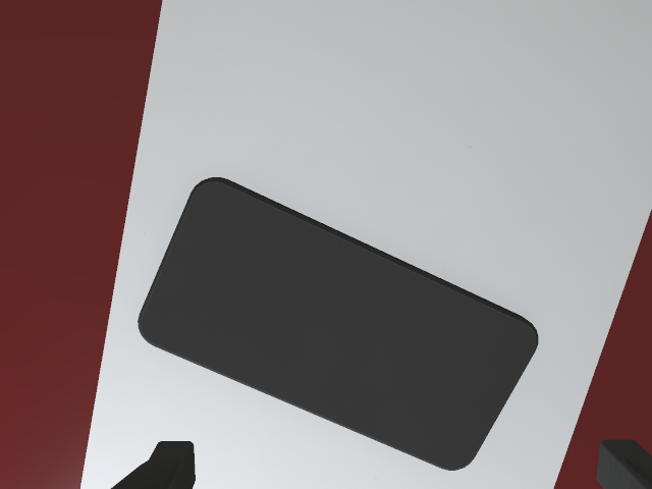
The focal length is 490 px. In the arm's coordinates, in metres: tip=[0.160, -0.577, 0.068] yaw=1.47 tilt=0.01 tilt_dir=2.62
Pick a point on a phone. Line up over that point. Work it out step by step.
Phone: at (334, 325)
Where the gripper would land: (363, 334)
Gap right in the picture ~ -0.011 m
Gap up in the picture ~ 0.004 m
Picture right, in the arm's axes = (cos(yaw), sin(yaw)) = (cos(1.47), sin(1.47)) = (0.101, 0.995)
Picture up, in the arm's axes = (-sin(yaw), cos(yaw)) = (-0.995, 0.101)
Move = gap right * picture right + gap up * picture up = -0.011 * (0.101, 0.995) + 0.004 * (-0.995, 0.101) = (-0.005, -0.011) m
New position = tip + move = (0.160, -0.577) + (-0.005, -0.011) = (0.155, -0.588) m
Length of the move = sqrt((-0.005)**2 + (-0.011)**2) = 0.012 m
Lined up already (within 0.02 m)? 0.012 < 0.02, so yes
